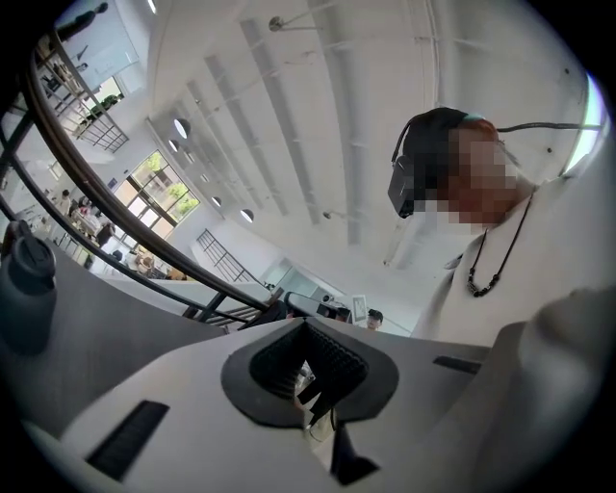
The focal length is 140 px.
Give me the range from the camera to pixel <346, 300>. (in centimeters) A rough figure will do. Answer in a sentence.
In this image, the depth of pixel <346, 300> is roughly 30cm.
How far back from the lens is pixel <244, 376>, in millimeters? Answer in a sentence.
Pixel <244, 376> appears at a camera distance of 52mm.
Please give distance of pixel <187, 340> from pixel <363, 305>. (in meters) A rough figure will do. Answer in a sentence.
The real-world distance between pixel <187, 340> and pixel <363, 305> is approximately 0.73m.
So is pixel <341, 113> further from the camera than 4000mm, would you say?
no
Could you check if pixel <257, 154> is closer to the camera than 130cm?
no
